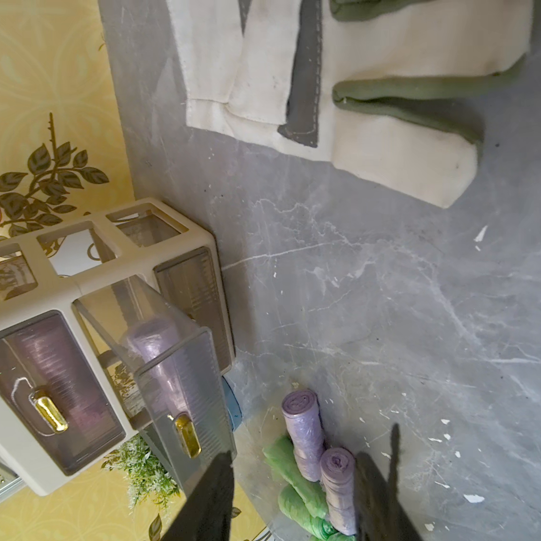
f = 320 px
If the gold handle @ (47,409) and the lilac roll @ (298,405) swapped places, which way would the lilac roll have to move across the image, right or left?
Answer:
left
Which direction, left or right, is a sideways-moving arm going if it passes over the lilac roll before the gold handle?
Answer:
left
Gust hitting the cream organizer @ (63,330) on its outward-facing side: would it move right or left in the photo?
Answer:
right
